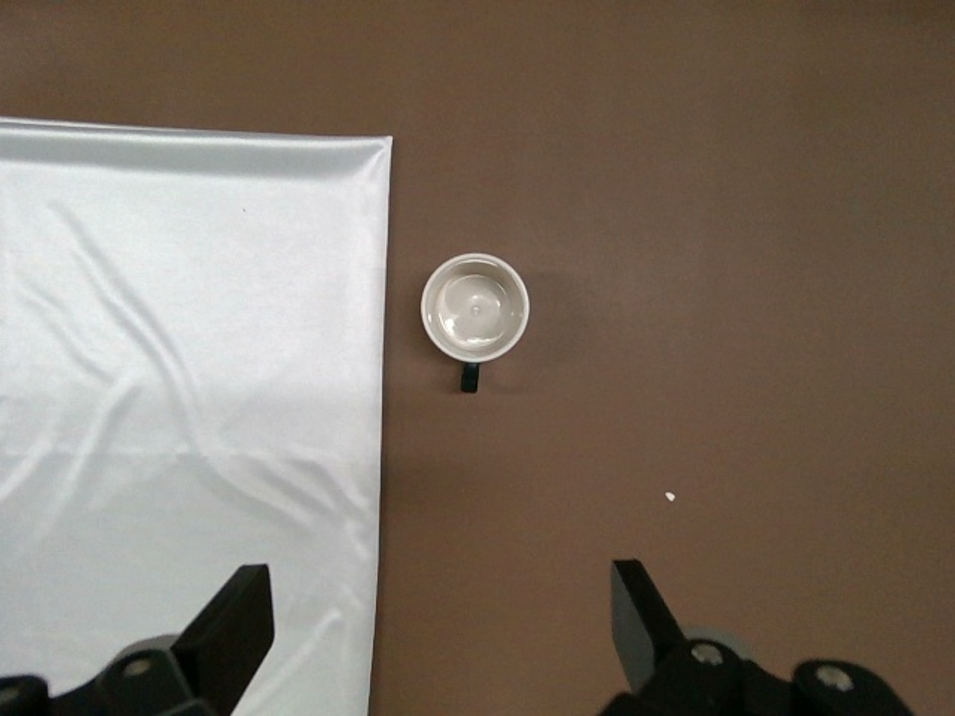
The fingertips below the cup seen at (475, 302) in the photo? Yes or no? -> Yes.
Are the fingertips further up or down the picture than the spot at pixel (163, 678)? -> Up.
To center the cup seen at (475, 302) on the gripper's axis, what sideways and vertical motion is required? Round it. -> Right 1 cm, up 7 cm.
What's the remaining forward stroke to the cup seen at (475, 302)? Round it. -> ~43 cm.
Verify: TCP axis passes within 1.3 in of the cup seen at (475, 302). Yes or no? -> No.
